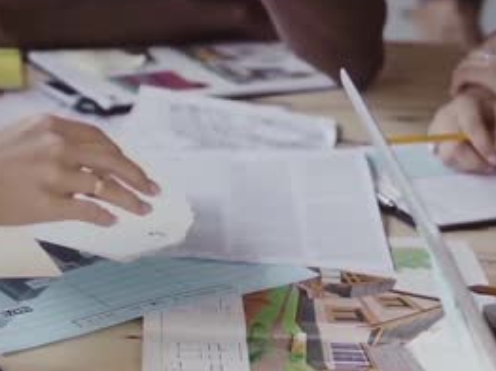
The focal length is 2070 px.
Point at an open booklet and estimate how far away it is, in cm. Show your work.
Pixel: (180, 72)
Endpoints: (29, 57), (332, 84)
Size in pixels = √((332 − 29)² + (84 − 57)²) = 304 px
True size ≈ 28.0 cm
Depth = focal length × true size ÷ size in pixels = 2070 × 28.0 ÷ 304 = 190.7 cm
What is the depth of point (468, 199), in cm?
160.8
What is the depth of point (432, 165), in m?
1.682
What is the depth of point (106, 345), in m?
1.374
